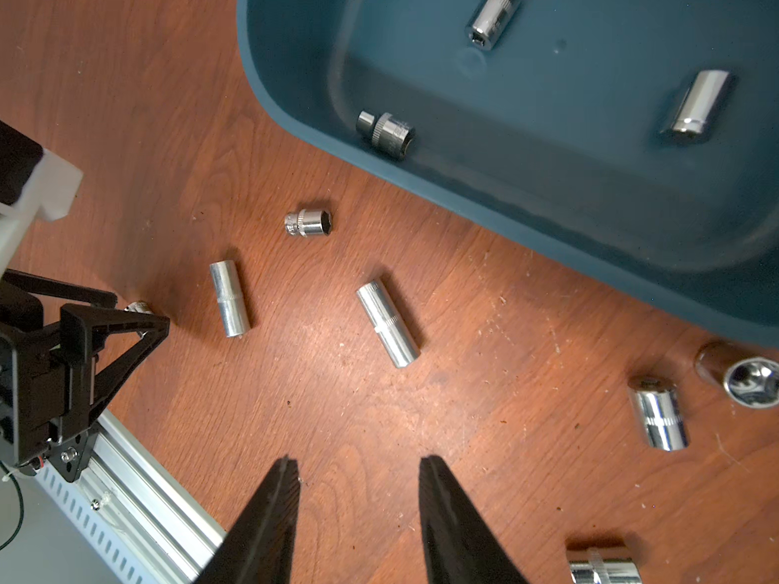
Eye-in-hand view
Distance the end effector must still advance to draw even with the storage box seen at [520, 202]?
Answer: Roughly 4 inches
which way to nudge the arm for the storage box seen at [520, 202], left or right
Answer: Right
